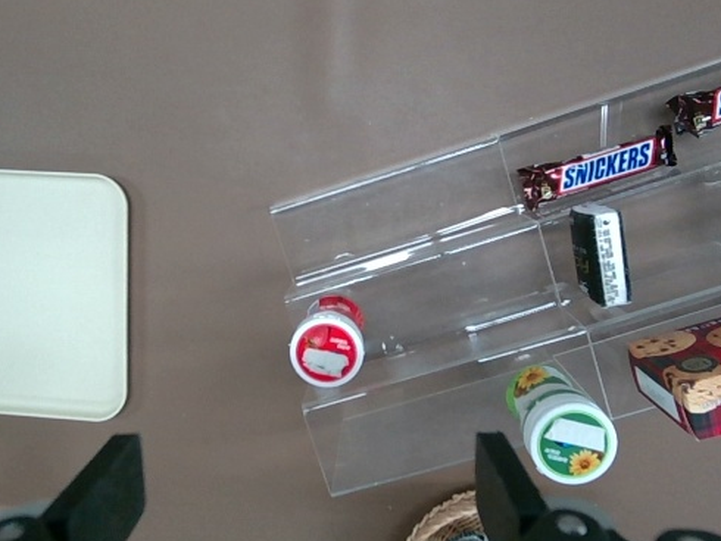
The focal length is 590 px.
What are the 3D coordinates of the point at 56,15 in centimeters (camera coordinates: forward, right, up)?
(56.4, -30.0, 25.3)

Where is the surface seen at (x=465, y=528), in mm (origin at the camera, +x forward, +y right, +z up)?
(619, 108, -264)

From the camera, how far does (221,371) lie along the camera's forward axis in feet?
2.016

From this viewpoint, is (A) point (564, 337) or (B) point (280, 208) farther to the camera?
(B) point (280, 208)

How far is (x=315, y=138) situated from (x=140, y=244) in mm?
211

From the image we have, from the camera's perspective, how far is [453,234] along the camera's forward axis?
0.575 m

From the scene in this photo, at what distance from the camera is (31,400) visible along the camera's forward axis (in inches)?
24.84

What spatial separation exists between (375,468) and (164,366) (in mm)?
252

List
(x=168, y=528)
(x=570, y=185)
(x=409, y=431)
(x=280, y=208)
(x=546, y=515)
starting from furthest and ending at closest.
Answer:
1. (x=168, y=528)
2. (x=280, y=208)
3. (x=409, y=431)
4. (x=570, y=185)
5. (x=546, y=515)

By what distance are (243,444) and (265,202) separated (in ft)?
0.849

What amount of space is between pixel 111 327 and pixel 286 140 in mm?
268

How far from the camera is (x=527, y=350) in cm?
55.4

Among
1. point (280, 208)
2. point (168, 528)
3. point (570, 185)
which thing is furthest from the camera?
point (168, 528)

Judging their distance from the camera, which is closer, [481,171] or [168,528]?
[481,171]

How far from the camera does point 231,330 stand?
0.606 m

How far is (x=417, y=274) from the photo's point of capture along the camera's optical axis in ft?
1.919

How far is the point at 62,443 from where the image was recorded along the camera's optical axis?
63.8 cm

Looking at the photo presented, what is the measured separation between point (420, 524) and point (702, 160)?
0.442 metres

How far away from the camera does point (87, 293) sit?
60.7cm

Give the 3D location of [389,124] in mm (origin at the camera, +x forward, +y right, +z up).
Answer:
(562, 28, 143)

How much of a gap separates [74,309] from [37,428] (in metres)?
0.140

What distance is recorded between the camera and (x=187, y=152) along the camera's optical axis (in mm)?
577

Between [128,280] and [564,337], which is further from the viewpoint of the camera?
[128,280]
